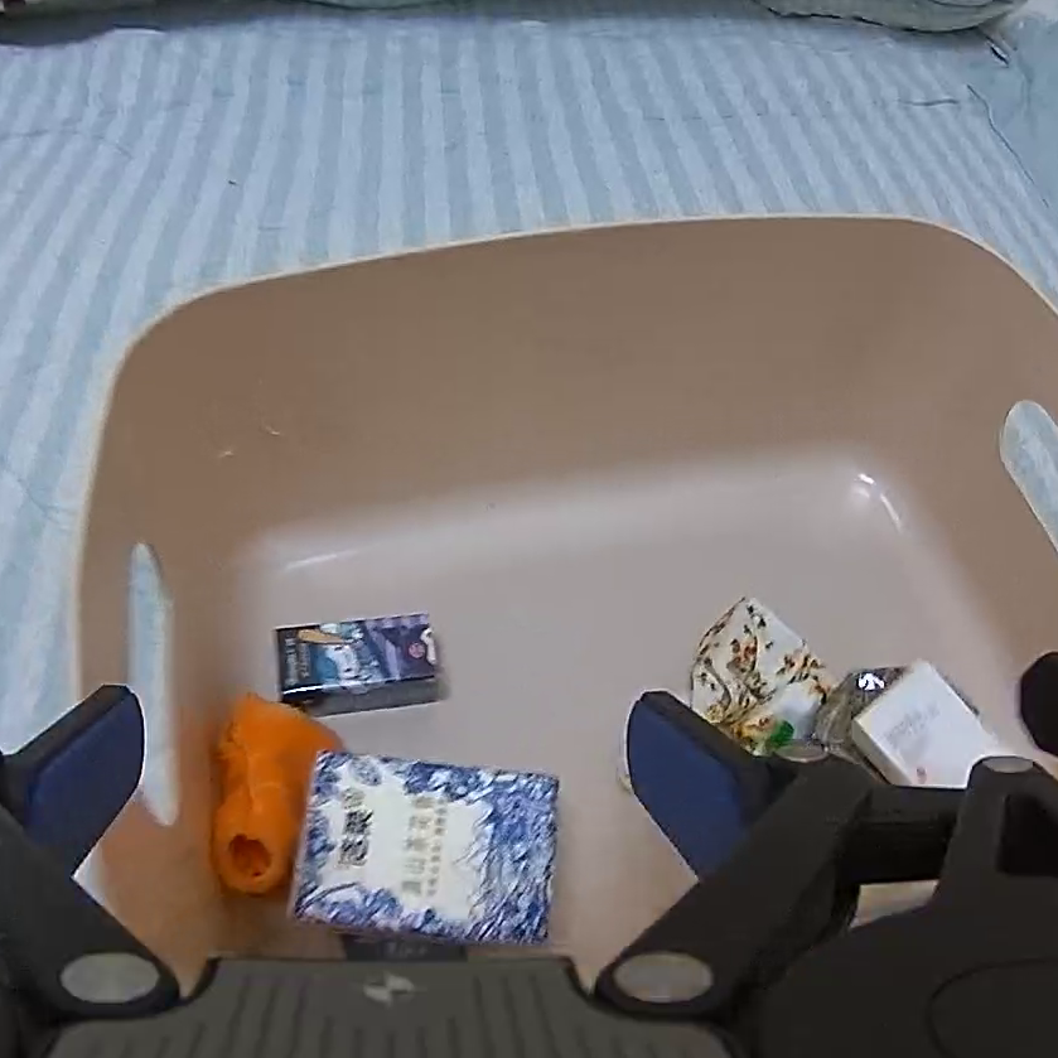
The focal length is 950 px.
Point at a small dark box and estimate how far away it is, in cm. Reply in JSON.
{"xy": [357, 665], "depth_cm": 28.8}
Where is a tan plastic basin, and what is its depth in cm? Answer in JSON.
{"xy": [515, 312], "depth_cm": 29.0}
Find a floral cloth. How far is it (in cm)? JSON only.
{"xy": [754, 665], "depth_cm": 28.6}
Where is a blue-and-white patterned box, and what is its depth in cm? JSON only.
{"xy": [433, 848], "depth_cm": 21.8}
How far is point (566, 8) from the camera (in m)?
0.64
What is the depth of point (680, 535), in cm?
33.9
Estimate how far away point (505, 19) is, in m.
0.62
